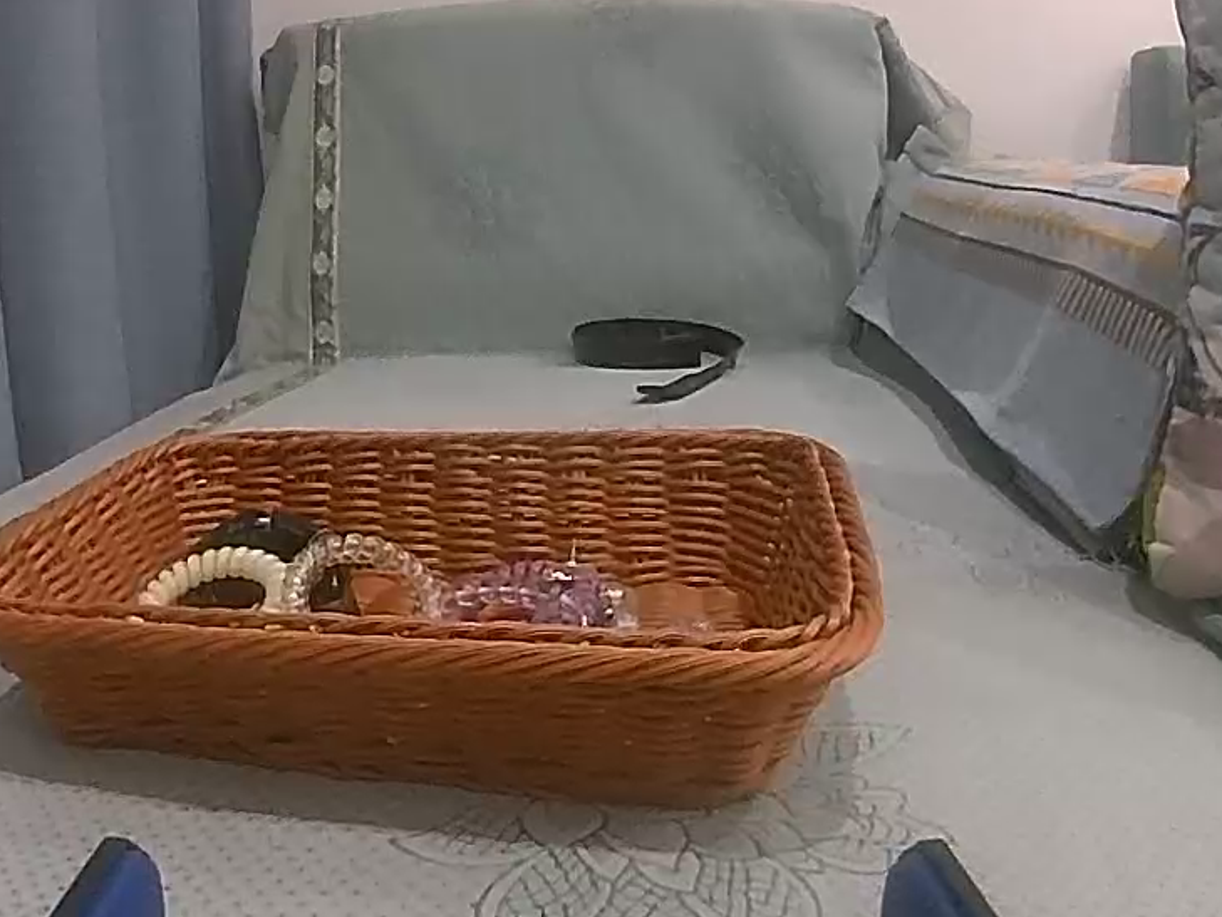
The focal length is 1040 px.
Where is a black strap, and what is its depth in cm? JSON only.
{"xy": [632, 346], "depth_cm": 106.2}
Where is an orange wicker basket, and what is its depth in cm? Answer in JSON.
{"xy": [745, 527], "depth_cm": 39.4}
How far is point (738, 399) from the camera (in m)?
0.82
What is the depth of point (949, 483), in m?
0.61
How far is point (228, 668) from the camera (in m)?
0.27
